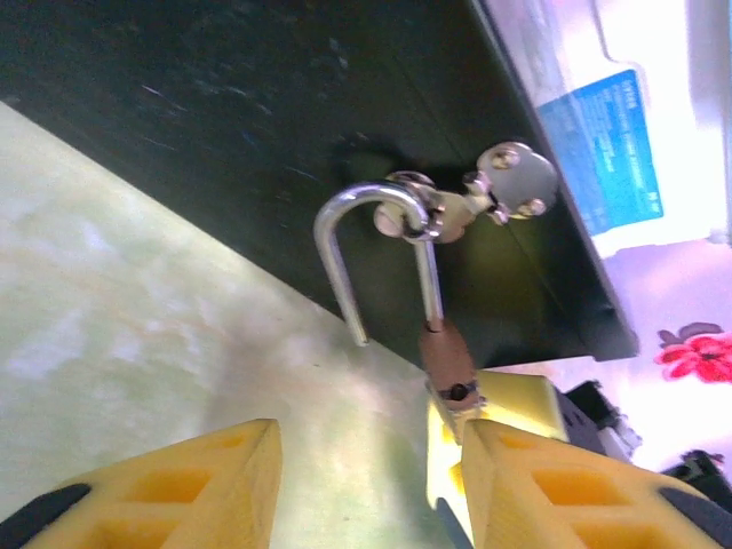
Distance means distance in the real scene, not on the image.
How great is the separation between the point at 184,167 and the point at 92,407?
5.3 cm

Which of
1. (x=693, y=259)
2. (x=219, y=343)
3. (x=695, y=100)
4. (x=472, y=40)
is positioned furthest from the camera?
(x=693, y=259)

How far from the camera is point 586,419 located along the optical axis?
6.52 inches

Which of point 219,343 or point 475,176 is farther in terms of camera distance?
point 219,343

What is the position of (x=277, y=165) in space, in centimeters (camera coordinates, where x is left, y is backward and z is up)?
(1.9, -9.7, 2.3)

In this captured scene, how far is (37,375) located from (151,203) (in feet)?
0.150

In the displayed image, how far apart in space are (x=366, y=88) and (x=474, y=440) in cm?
6.8

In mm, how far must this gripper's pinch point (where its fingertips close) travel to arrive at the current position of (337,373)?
59

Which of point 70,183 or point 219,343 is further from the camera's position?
point 219,343

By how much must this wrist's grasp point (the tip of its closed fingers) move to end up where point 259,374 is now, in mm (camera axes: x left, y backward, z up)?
(31, -29, 2)

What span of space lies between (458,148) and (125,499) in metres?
0.082

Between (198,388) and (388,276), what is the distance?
59mm

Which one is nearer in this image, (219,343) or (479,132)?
(479,132)

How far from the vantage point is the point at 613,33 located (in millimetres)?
288

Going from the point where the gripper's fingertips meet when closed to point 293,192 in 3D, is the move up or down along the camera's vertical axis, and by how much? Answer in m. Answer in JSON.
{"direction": "up", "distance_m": 0.049}

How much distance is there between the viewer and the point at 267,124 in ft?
0.284

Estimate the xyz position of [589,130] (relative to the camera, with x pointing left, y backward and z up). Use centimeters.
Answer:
(-17.8, -35.6, 11.4)

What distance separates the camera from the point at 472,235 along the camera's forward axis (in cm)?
11.2

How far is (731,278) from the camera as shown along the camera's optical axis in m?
0.615

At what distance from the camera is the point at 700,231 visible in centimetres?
42.8

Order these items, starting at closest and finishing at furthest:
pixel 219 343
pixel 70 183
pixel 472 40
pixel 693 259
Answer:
1. pixel 472 40
2. pixel 70 183
3. pixel 219 343
4. pixel 693 259

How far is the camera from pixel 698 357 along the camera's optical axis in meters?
0.601

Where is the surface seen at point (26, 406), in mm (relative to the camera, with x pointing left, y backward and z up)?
(60, -79, -23)

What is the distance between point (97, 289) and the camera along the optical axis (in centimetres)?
9.3

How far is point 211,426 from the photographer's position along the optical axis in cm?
10.8

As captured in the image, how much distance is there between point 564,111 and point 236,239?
0.314 meters

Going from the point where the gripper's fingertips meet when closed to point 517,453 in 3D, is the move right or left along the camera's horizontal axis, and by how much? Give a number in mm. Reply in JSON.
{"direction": "right", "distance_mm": 24}
